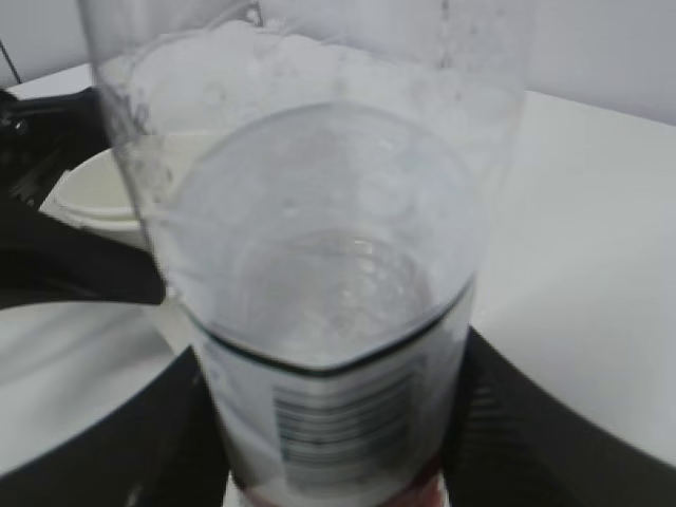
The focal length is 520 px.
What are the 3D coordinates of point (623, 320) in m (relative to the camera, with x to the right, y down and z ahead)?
(0.113, 0.034, 0.208)

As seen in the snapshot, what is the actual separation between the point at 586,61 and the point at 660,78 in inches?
2.29

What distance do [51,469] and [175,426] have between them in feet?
0.05

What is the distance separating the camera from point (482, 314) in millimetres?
229

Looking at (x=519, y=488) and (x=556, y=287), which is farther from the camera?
(x=556, y=287)

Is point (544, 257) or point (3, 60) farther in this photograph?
point (3, 60)

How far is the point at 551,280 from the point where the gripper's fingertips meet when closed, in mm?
147

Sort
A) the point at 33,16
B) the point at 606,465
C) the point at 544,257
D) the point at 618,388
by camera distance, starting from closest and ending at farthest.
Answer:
the point at 606,465
the point at 618,388
the point at 544,257
the point at 33,16

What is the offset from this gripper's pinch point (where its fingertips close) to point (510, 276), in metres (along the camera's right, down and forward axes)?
(0.080, -0.006, 0.119)

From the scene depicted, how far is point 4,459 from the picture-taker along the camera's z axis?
0.706 ft

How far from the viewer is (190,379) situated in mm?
87

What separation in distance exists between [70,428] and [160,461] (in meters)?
0.19

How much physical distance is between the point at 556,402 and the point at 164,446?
2.28 inches

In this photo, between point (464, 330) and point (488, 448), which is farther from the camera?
point (464, 330)

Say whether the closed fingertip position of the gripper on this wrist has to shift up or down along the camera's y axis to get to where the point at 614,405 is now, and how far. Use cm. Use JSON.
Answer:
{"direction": "down", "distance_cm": 3.4}

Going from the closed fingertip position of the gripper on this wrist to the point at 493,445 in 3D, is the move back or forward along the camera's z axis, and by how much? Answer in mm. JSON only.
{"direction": "back", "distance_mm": 44}

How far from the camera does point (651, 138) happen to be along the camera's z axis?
0.986 ft

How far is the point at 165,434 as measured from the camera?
0.07 metres

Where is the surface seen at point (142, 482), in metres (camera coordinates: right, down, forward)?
(-0.023, 0.029, 0.061)

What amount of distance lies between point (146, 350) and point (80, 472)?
19.1 cm

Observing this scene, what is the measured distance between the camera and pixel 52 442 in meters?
0.22

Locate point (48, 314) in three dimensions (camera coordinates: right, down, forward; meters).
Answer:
(-0.158, 0.043, 0.282)

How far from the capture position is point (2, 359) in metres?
0.26

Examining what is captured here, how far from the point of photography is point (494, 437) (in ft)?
0.25

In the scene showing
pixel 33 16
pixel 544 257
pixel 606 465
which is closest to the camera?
pixel 606 465

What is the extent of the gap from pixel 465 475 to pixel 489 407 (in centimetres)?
2.1

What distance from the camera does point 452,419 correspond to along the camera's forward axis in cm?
9.9
